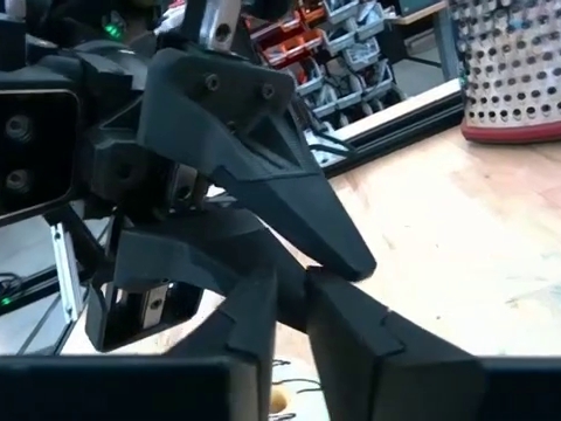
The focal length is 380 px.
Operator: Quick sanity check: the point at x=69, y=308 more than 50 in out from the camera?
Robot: No.
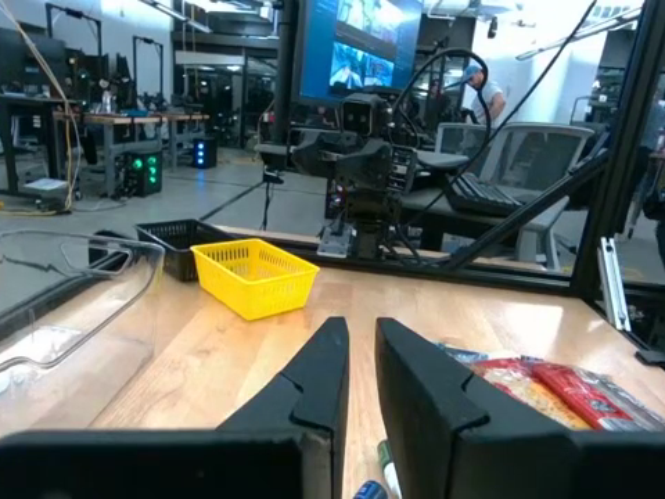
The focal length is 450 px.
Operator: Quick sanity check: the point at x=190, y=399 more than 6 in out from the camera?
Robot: Yes.
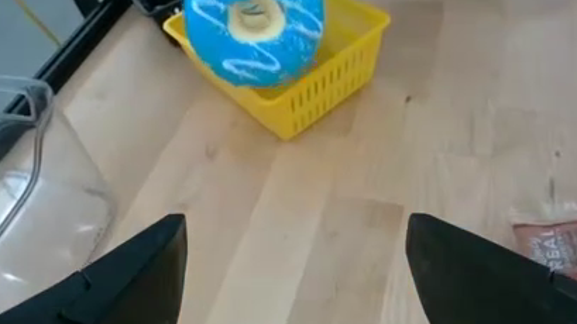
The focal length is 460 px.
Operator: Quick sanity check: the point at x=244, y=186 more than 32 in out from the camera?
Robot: No.
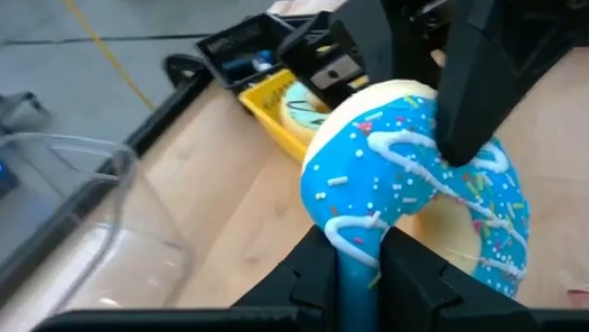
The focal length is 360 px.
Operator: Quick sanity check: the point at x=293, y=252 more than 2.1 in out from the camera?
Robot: Yes.
